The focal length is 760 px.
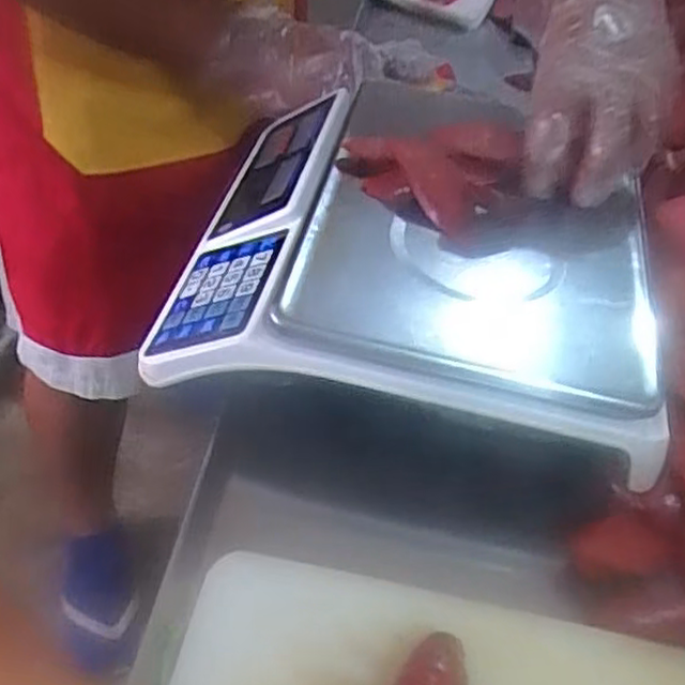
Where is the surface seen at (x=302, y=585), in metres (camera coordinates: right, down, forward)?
(-0.022, 0.131, 0.406)

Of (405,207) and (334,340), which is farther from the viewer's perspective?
(405,207)

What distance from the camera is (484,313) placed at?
0.461 metres

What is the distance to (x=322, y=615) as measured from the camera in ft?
1.301

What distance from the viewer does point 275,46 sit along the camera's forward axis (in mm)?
772

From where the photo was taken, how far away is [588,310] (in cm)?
48.6

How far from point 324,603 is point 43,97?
0.618 metres

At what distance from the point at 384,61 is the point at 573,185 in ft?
1.080

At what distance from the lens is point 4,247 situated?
915 mm

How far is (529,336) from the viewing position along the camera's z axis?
458mm

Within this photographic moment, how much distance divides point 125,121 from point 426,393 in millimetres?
485

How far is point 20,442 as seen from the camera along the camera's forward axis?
4.989 feet

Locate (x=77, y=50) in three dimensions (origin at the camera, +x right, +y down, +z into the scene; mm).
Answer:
(-251, -276, 724)

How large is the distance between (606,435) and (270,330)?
0.681 feet

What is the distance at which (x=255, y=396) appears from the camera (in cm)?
61.0

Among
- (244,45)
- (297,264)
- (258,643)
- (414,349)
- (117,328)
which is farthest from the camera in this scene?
(117,328)

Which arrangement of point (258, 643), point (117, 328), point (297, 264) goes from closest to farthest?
point (258, 643)
point (297, 264)
point (117, 328)

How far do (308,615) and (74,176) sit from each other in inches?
22.53

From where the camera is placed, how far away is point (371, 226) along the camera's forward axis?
20.68 inches

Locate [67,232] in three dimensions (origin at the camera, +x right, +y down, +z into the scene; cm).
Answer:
(-31.4, -12.5, 86.5)

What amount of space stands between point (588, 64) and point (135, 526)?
124.4 centimetres

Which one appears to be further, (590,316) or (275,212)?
(275,212)

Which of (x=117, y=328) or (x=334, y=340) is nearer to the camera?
(x=334, y=340)
